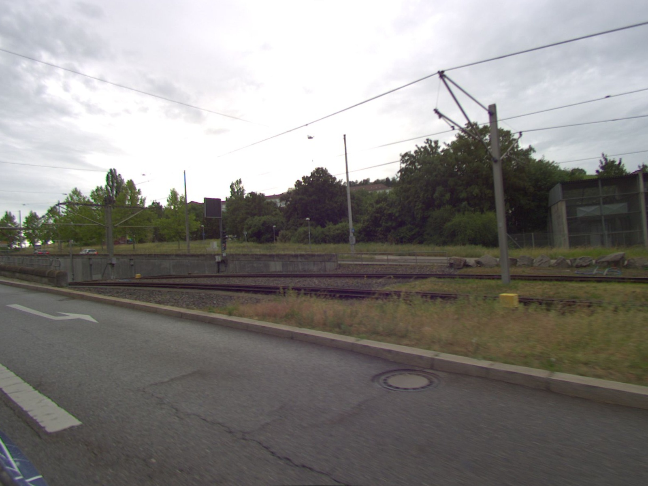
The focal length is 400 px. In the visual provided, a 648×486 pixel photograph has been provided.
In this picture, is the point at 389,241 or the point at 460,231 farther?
the point at 389,241

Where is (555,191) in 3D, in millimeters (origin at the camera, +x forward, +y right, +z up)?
(42220, 24121, 5234)

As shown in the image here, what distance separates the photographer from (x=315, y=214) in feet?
213

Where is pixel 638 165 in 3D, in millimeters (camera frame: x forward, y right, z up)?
(45591, 35379, 8461)

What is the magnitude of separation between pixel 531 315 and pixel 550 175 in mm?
49670

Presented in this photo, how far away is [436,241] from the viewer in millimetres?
44882

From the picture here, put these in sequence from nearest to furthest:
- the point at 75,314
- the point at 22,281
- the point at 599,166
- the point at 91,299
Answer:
1. the point at 75,314
2. the point at 91,299
3. the point at 22,281
4. the point at 599,166

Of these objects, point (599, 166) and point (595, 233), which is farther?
point (599, 166)

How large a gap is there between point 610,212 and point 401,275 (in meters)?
28.4

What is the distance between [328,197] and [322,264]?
41.9 m

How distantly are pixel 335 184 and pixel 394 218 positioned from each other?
1870 cm

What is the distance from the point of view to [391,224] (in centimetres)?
5209

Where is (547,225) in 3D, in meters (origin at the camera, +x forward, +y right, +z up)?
(48.80, 26.97, 2.05)

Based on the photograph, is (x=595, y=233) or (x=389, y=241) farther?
(x=389, y=241)

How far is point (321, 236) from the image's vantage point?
192 feet

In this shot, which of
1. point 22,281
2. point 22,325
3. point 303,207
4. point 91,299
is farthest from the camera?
point 303,207

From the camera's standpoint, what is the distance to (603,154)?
156 ft

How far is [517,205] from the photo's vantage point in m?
54.3

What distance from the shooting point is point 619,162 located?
46.2 meters

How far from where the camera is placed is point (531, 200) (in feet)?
164

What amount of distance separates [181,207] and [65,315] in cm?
5729

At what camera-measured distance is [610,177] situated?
3836 centimetres

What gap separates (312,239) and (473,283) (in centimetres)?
4499
